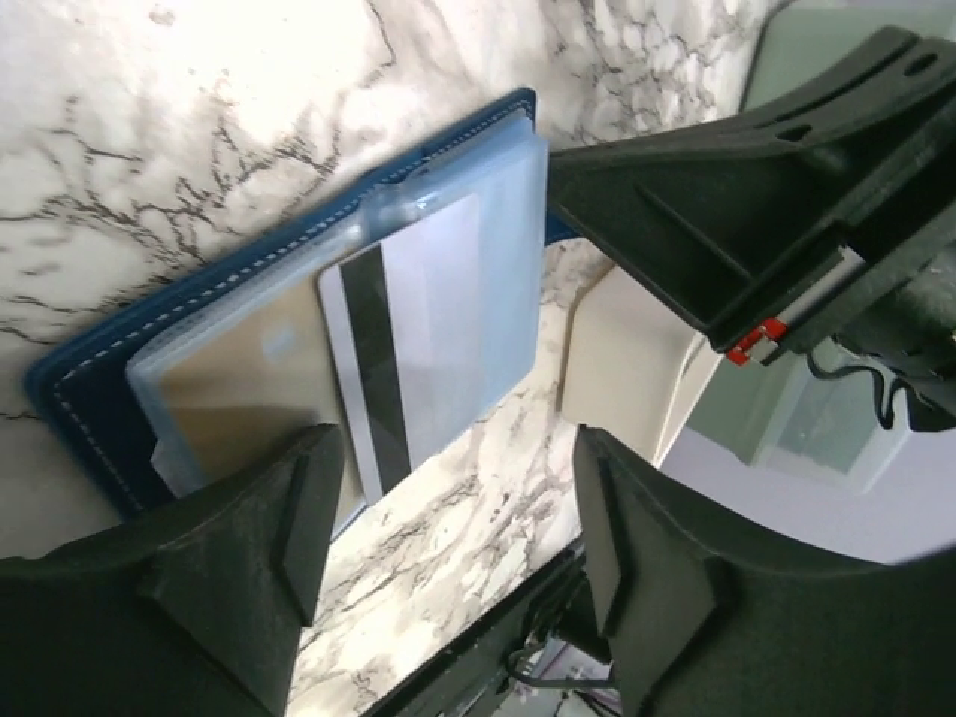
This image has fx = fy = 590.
### Where does the card holder near (78, 387) sit, left or right, with respect to the gripper?
(a) left
(b) right
a

